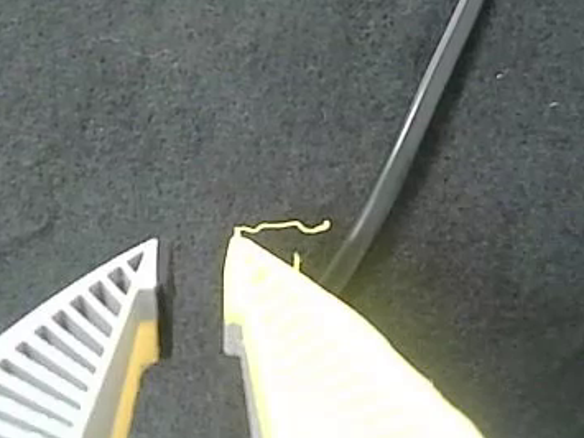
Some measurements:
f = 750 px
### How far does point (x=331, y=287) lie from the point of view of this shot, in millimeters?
146 millimetres

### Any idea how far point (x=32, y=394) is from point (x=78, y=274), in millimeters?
64 millimetres

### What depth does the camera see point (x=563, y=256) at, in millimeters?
141 millimetres

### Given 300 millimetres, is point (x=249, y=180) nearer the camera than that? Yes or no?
Yes

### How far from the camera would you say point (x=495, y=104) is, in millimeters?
146 millimetres

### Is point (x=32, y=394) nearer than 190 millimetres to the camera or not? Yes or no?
Yes

